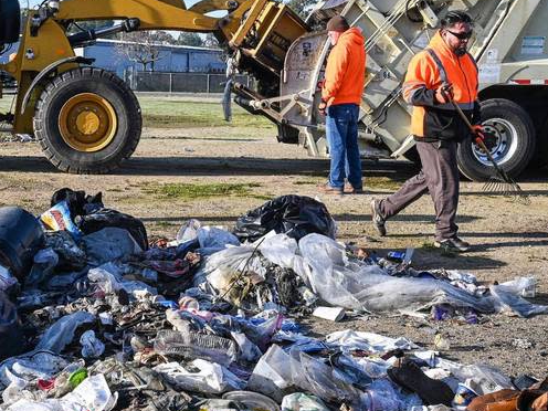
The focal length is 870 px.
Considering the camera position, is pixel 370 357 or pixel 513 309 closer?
pixel 370 357

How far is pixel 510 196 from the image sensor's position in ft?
32.1

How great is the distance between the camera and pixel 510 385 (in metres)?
4.24

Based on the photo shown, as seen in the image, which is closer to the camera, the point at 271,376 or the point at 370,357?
the point at 271,376

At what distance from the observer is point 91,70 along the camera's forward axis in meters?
10.2

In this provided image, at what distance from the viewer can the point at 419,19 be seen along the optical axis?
10110 mm

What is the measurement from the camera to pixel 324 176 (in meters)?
11.4

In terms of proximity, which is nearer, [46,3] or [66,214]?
[66,214]

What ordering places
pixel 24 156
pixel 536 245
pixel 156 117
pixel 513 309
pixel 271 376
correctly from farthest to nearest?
pixel 156 117 → pixel 24 156 → pixel 536 245 → pixel 513 309 → pixel 271 376

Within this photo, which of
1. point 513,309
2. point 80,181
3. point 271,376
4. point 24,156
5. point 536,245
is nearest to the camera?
point 271,376

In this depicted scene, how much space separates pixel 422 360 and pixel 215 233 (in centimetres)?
231

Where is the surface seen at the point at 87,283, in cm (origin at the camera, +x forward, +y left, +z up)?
(540, 118, -49)

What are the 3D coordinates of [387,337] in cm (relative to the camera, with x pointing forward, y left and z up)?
(492, -63, -74)

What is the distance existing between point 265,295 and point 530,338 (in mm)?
1559

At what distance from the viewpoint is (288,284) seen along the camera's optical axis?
549 centimetres

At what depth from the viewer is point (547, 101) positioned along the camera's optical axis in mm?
10719

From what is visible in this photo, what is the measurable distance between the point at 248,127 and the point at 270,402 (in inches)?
673

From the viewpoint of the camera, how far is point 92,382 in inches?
137

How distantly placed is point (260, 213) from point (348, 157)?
8.96 feet

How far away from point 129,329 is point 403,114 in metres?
6.09

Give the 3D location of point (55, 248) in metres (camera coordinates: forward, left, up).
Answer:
(5.80, 1.48, -0.29)

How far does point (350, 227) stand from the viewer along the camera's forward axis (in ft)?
25.3

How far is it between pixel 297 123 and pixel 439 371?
674cm
